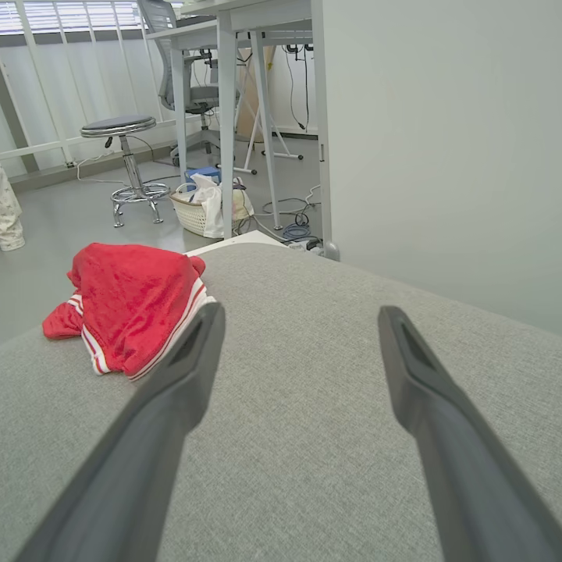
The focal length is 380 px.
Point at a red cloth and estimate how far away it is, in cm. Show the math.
Pixel: (136, 301)
Edge pixels: (90, 354), (163, 250)
Size in the image = sqrt((163 - 90)^2 + (354 - 250)^2) = 127 px
Physical size: about 12.5 cm
Depth = focal length * physical size / size in the image = 380 * 12.5 / 127 = 37.4 cm
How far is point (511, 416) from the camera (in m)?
0.277
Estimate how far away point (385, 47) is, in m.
0.591
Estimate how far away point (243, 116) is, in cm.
274.8
